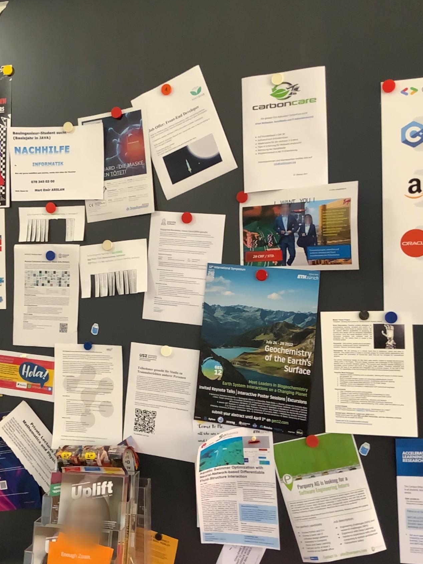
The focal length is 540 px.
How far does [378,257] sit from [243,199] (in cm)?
37

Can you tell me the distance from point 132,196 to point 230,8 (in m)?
0.55

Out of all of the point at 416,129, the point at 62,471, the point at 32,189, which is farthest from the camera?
the point at 32,189

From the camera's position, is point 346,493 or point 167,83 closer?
point 346,493

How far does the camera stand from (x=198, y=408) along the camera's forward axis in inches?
55.4

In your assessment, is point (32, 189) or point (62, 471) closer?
point (62, 471)

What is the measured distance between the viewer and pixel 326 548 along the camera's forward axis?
130 centimetres

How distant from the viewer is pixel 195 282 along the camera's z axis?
1.42m

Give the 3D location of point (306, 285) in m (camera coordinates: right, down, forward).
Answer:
(0.24, 0.01, 1.34)

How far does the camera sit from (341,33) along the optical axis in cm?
133

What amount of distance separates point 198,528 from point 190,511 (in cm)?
5

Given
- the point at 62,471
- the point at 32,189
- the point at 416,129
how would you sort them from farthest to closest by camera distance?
the point at 32,189, the point at 62,471, the point at 416,129

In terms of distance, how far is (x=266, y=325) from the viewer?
4.50 feet

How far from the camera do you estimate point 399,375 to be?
1278mm

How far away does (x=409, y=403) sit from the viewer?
1.27 meters

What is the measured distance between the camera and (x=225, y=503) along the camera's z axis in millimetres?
1381

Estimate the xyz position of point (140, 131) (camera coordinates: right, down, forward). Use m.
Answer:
(-0.20, -0.41, 1.47)

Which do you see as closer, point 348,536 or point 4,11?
point 348,536

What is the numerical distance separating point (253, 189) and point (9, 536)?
122 centimetres

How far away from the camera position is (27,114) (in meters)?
1.57

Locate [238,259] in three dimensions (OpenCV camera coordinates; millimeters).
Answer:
(70, -58, 1394)

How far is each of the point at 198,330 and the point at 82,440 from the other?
47 centimetres

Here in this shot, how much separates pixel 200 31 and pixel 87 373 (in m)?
0.98
